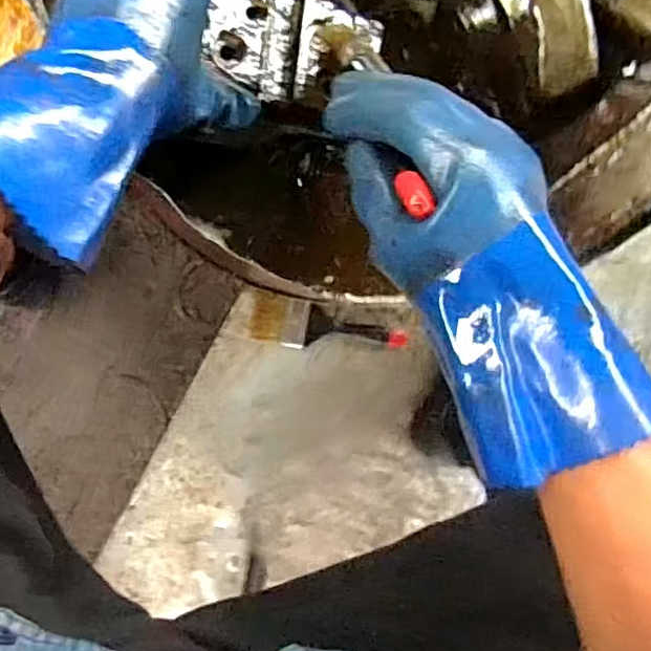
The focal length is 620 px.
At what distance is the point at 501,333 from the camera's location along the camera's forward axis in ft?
0.998

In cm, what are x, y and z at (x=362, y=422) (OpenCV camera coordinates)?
(4.5, 13.6, 85.5)

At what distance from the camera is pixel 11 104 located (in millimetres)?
288

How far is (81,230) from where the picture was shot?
1.008 ft

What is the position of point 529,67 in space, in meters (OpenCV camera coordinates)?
(0.144, -0.185, 0.482)

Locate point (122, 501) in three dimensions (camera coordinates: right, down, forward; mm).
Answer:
(-277, 239, 799)

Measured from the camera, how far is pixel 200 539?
2.708ft

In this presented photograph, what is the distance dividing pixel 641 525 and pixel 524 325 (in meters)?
0.103

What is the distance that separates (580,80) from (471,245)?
0.858 feet

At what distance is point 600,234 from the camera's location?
47.9 centimetres

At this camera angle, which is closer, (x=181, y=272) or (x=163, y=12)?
(x=163, y=12)

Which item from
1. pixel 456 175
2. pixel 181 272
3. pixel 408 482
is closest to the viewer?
pixel 456 175

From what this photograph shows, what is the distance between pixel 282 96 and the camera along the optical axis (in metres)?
0.433

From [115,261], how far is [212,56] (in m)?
0.441

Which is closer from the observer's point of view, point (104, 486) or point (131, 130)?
point (131, 130)

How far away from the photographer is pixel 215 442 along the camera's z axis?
0.818m

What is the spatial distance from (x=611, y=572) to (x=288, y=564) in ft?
2.026

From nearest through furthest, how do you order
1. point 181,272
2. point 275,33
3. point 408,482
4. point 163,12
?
point 163,12, point 275,33, point 181,272, point 408,482

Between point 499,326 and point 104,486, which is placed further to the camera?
point 104,486

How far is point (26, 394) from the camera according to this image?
779 millimetres

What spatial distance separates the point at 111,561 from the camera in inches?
31.23

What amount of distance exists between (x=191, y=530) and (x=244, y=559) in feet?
0.276

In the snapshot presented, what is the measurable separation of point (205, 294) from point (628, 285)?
590 mm
